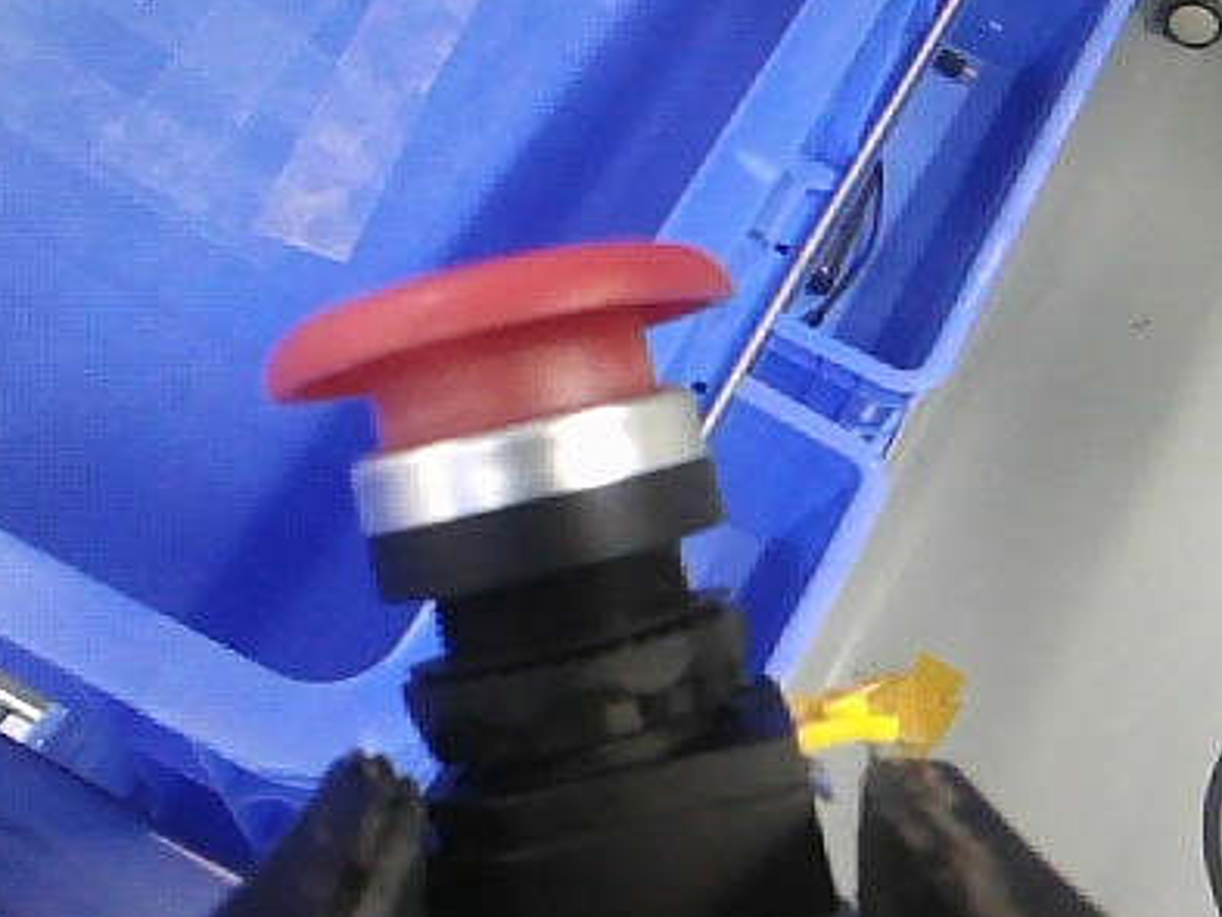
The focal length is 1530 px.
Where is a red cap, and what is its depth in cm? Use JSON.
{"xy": [461, 352], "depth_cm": 11.4}
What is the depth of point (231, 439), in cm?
45.1
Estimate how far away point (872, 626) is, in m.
1.359
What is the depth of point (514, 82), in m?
0.517
